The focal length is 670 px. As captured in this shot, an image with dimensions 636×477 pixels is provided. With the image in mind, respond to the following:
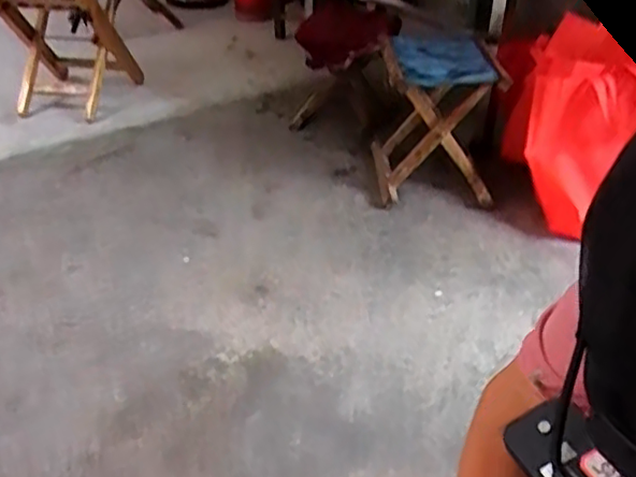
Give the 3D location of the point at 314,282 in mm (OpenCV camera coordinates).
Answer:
(-7, 82, 1264)

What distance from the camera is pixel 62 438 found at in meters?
0.940

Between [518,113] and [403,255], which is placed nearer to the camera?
[403,255]

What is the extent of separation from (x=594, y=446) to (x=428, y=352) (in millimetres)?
753

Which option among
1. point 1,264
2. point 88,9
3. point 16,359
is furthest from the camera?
point 88,9

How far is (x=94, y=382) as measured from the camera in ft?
3.412

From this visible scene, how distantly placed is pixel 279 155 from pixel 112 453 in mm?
919

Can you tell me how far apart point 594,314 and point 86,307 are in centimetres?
96.7

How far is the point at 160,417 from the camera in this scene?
984 mm

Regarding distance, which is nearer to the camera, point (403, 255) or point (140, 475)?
point (140, 475)

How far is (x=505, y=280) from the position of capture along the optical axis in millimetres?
1289

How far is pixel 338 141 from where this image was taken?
1.774 metres

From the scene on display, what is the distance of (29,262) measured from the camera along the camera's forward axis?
51.13 inches

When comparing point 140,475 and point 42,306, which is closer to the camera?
point 140,475

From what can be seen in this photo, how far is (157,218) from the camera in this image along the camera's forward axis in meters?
1.458

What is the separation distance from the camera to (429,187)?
1580mm

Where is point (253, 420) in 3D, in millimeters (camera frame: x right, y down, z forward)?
(-96, 269, 992)

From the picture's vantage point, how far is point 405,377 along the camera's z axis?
3.516 ft

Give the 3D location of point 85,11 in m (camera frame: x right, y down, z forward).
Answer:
(-0.633, -0.619, 1.828)

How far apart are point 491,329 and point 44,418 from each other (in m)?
0.737

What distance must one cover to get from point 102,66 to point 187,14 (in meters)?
1.000

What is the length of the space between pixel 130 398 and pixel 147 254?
0.389 m

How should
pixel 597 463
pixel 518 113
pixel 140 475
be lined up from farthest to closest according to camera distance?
pixel 518 113
pixel 140 475
pixel 597 463
